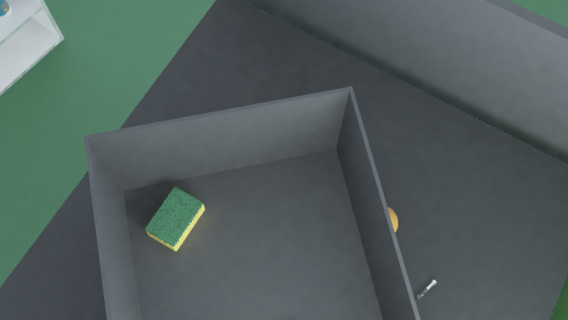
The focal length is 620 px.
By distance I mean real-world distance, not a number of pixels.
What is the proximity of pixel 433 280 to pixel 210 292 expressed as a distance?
0.379 metres

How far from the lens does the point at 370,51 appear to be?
4.089 feet

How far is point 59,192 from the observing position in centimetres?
182.1

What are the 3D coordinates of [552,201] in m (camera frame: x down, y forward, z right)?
(0.076, 1.115, 0.491)

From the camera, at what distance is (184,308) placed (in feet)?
3.379

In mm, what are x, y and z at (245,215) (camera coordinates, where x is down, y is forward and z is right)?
(97, 1094, -68)

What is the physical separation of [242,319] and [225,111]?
13.73 inches

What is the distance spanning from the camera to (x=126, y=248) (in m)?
1.023

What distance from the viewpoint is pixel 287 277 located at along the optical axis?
41.42 inches

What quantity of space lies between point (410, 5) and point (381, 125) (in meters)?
0.225

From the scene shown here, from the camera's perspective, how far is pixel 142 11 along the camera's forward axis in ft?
6.782

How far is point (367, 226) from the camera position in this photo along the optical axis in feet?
3.295

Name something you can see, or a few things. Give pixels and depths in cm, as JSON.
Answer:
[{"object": "sponge", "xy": [174, 218], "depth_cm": 105.4}]

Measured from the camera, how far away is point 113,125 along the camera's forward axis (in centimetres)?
190.6
